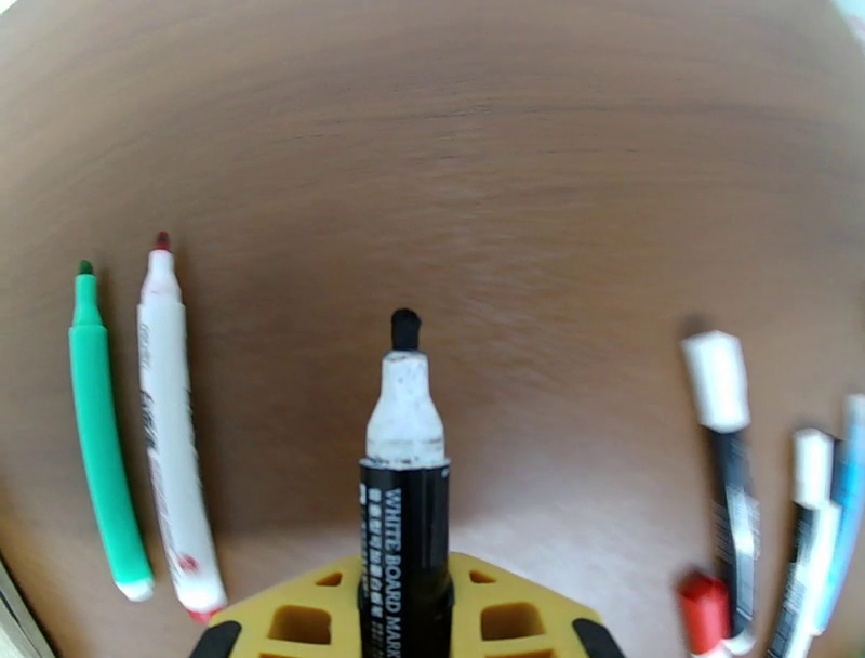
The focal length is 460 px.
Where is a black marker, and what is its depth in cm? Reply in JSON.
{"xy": [407, 592], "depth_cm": 6.6}
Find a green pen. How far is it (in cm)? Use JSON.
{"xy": [88, 337], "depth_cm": 12.6}
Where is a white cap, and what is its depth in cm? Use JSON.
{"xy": [713, 353], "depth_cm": 13.0}
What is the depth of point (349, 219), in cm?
14.4
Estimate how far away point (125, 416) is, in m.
0.14
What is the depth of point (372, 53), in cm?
15.0
